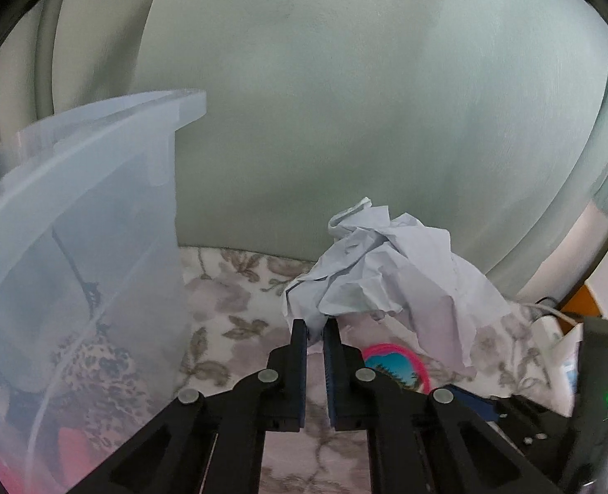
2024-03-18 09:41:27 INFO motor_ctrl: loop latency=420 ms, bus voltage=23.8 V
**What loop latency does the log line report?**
420 ms

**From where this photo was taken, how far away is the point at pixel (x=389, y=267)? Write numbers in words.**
One hundred millimetres.

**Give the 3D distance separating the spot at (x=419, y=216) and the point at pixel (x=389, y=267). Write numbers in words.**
One hundred thirty-four millimetres.

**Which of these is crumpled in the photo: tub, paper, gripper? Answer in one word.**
Paper

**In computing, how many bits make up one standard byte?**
Eight bits

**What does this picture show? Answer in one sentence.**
A black two-fingered gripper is in front of a crumpled piece of white paper on a floral-patterned surface, with a translucent plastic tub on the left and a grey-green cloth behind.

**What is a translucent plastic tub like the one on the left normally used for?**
Storing or carrying things

